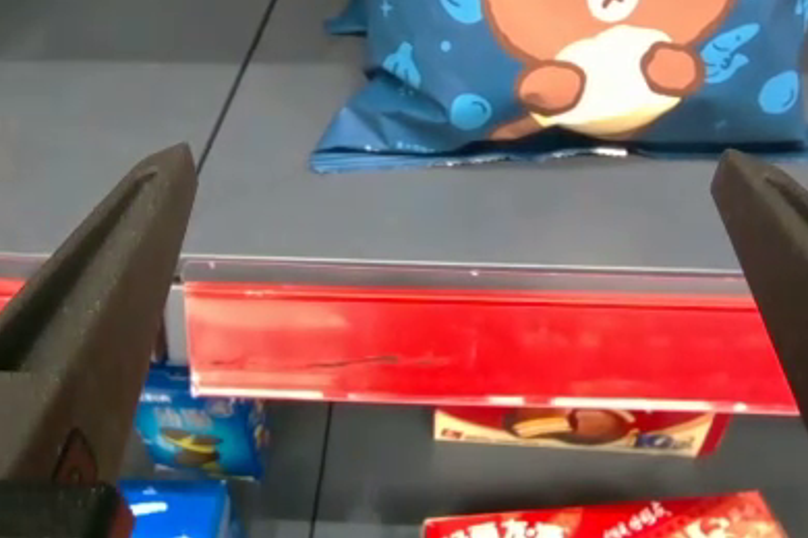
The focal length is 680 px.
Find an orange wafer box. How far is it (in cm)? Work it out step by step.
Position in the image: (726, 522)
Edge pixels: (425, 521), (777, 521)
Size in pixels = 777 − 425 = 352 px
Real size ≈ 25.1 cm
Distance = focal length × real size / size in pixels = 680 × 25.1 / 352 = 48.5 cm
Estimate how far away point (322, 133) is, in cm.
29.6
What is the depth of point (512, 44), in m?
0.268
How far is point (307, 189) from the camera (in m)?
0.264
